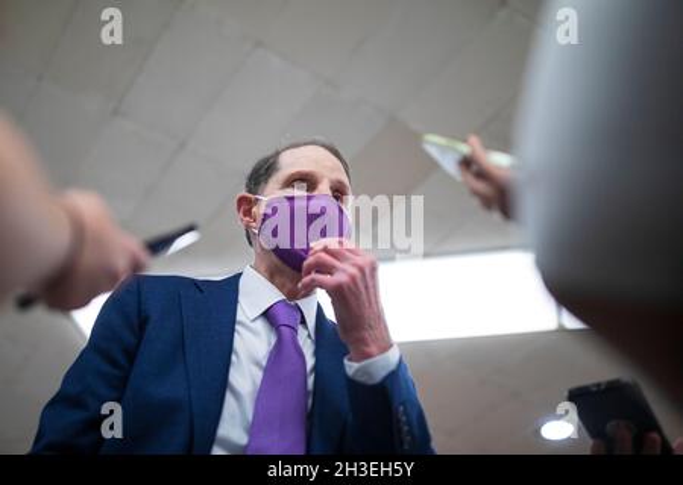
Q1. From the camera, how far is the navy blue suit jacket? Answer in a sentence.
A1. The range from the camera to the navy blue suit jacket is 113 cm.

